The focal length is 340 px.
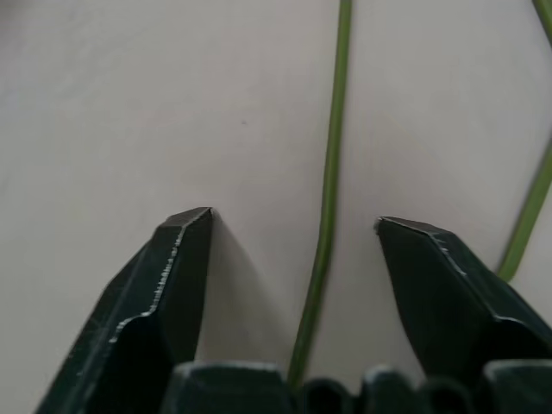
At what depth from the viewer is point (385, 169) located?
0.353 feet

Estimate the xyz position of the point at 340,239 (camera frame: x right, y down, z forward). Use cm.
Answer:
(2.0, 1.0, 10.1)

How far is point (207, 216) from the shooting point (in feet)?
0.305

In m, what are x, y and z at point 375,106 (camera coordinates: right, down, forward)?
(0.035, -0.033, 0.114)

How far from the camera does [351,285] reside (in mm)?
97

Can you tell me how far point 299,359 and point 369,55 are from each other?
102 mm

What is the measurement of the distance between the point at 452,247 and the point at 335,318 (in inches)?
1.53

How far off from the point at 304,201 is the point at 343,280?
0.026 m

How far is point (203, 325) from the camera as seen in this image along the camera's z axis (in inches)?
3.69

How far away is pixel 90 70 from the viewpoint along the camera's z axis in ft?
0.409

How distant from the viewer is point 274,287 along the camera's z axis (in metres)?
0.097

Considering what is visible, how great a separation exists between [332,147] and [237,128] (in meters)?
0.032

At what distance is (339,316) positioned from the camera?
0.310 feet

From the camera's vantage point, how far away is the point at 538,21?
128 millimetres

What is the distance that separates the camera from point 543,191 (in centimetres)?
10.5

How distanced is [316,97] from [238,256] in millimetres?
60

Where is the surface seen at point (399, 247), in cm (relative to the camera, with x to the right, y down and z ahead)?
(3.2, 1.1, 8.5)
